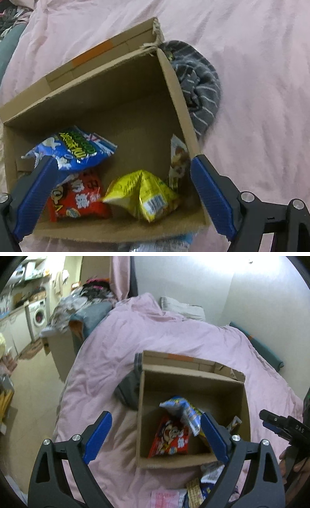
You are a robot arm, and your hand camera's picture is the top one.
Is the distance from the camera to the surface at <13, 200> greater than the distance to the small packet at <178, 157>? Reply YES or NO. NO
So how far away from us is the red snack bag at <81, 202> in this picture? 26.6 cm
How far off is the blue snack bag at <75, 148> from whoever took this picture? 25.1 cm
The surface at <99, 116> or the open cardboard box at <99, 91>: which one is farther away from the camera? The surface at <99, 116>
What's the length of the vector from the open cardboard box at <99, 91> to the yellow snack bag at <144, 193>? 13.9 cm
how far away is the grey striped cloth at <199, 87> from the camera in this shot 27.7 cm
